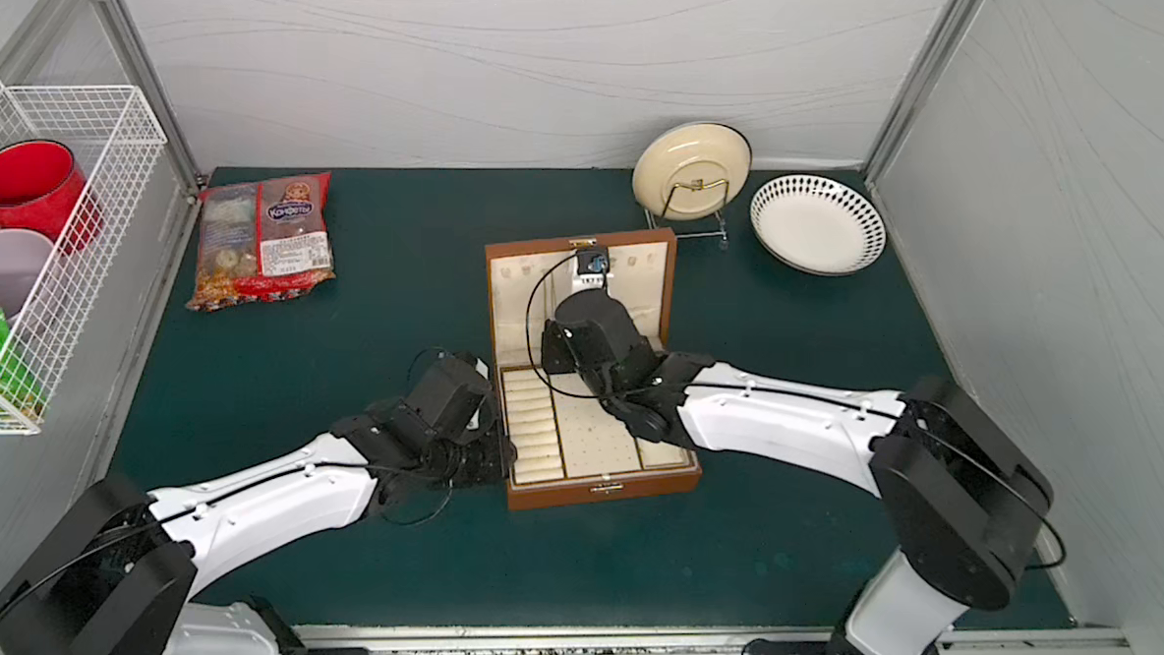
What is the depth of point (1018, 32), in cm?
92.9
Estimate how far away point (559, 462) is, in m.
0.849
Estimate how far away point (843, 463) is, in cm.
51.7
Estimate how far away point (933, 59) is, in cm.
107.2
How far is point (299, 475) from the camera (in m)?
0.550
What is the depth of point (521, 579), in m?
0.835
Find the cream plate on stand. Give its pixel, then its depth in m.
(699, 171), 1.037 m
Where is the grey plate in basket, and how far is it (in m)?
(8, 266), 0.675 m
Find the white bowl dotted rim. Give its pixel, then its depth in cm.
(815, 223), 115.7 cm
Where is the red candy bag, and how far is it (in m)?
(269, 239), 1.089 m
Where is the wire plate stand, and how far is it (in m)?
(653, 222), 1.117 m
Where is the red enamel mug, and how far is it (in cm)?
(38, 186), 66.4 cm
